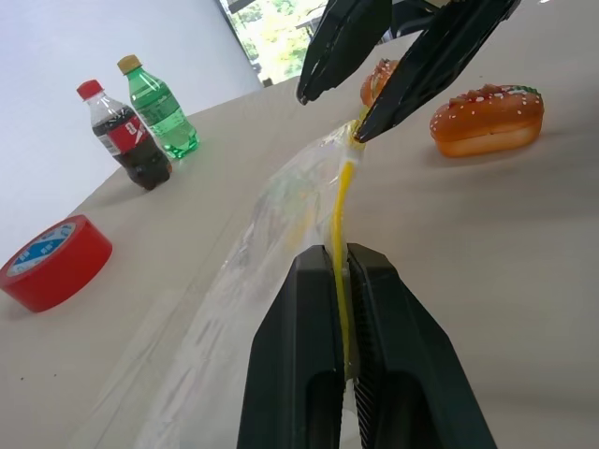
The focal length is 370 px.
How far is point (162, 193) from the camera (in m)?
0.523
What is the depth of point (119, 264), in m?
0.411
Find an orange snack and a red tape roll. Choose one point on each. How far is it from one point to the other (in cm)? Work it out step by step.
Orange snack: at (491, 119), depth ≈ 25.9 cm
Red tape roll: at (52, 267), depth ≈ 39.3 cm
Gap across the image ≈ 41.8 cm
Depth gap = 39.3 − 25.9 = 13.4 cm
Distance = √(gap across the image² + depth gap²) = √(41.8² + 13.4²) = 43.9 cm
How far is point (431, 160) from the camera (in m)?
0.291
